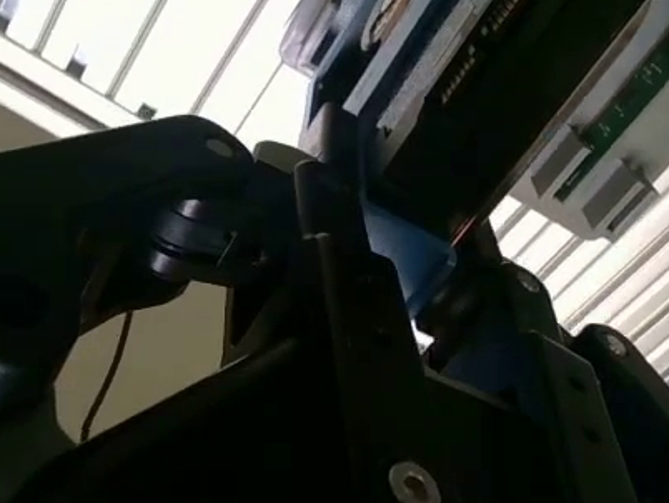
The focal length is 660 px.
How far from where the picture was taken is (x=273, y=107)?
0.34m

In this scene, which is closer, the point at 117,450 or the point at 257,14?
the point at 117,450

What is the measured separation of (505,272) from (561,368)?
0.03 metres

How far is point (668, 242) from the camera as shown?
14.57 inches

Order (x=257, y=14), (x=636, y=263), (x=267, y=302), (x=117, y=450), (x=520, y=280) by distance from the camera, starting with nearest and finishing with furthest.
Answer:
(x=117, y=450)
(x=267, y=302)
(x=520, y=280)
(x=257, y=14)
(x=636, y=263)

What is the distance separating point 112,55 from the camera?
1.074 feet

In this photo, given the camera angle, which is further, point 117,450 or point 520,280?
point 520,280

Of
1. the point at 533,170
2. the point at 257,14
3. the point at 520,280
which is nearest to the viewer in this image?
the point at 520,280

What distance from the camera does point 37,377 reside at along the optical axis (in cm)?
6.8

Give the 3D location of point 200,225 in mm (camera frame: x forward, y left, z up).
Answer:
(103, 21, 4)

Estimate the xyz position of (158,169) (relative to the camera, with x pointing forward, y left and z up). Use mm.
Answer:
(98, 26, 12)

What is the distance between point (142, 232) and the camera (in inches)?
3.86

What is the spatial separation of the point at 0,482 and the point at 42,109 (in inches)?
12.61

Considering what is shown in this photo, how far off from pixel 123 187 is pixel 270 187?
2.8 centimetres

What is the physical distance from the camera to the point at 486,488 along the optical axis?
0.08m

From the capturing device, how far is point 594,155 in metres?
0.31

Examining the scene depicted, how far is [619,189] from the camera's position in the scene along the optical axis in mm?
328

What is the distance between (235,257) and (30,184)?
0.03 m

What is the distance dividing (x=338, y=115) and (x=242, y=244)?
5.6 cm

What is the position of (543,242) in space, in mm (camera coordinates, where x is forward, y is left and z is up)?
(374, -120, 5)

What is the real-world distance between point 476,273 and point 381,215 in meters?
0.02

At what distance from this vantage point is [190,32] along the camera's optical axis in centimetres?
31.8

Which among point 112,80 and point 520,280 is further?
point 112,80
